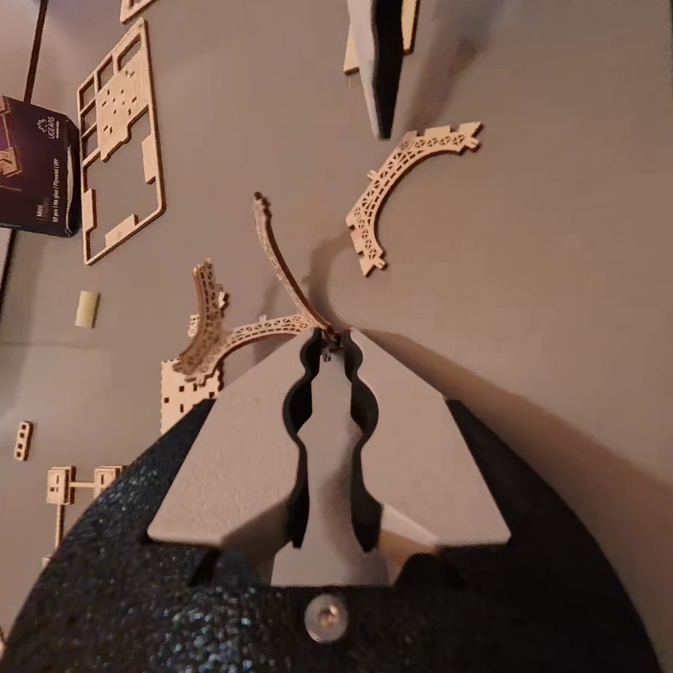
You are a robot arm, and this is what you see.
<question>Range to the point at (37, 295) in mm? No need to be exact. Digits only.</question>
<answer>308</answer>
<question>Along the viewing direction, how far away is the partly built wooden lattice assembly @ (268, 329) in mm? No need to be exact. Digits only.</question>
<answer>163</answer>
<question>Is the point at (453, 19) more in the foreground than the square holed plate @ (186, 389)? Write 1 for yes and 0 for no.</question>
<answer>1</answer>
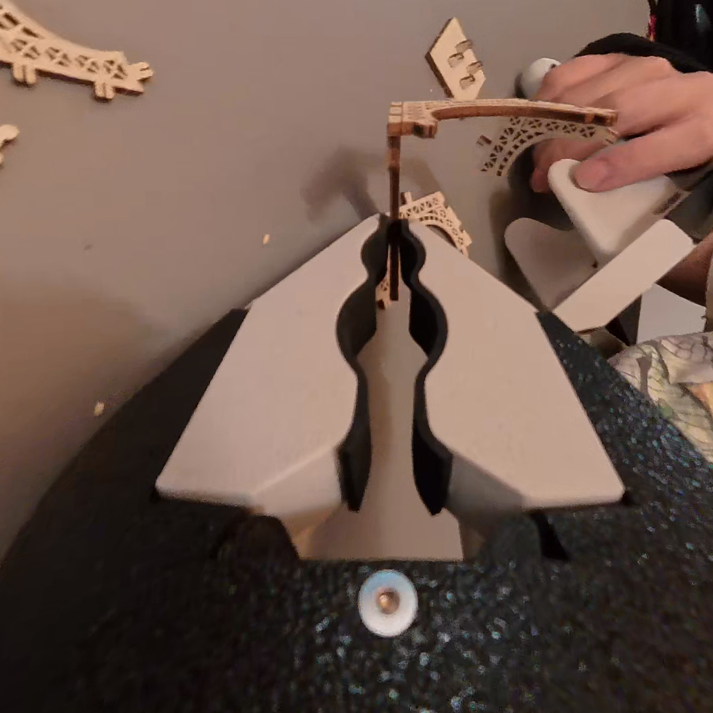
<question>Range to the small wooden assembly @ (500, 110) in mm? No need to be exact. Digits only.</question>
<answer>118</answer>
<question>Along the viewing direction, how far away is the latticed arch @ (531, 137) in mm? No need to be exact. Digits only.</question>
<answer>132</answer>
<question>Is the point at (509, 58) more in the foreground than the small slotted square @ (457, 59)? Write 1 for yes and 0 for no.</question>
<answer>0</answer>
